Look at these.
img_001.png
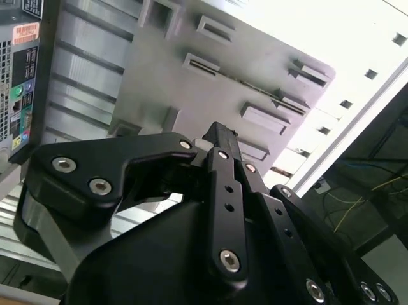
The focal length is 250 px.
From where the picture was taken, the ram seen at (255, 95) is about 0.29 m away.
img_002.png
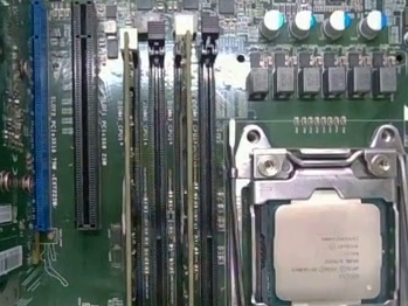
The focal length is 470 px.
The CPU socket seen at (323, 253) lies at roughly 0.18 m from the camera.
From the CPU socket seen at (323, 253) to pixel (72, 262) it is 0.10 m.
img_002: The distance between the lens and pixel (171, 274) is 0.18 m.
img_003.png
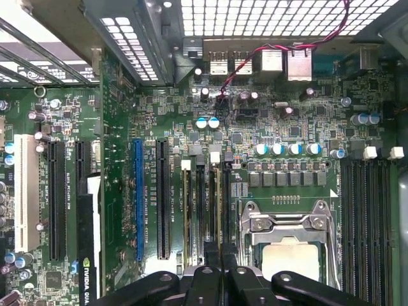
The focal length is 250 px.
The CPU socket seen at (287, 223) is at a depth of 0.19 m.
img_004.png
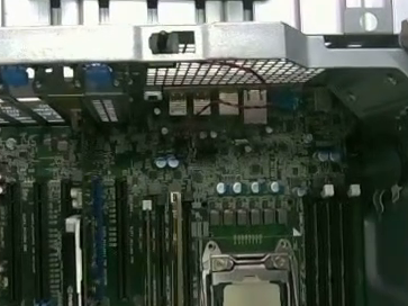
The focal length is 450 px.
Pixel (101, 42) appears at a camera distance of 0.19 m.
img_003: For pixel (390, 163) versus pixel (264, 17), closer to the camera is pixel (264, 17).
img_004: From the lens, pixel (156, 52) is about 0.19 m away.
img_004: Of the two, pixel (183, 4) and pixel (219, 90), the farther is pixel (183, 4).
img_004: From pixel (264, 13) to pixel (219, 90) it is 0.10 m.
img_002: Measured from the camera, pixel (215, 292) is 0.18 m away.
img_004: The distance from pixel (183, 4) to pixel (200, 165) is 0.14 m.
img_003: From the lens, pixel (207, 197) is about 0.19 m away.
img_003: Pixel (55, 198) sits 0.19 m from the camera.
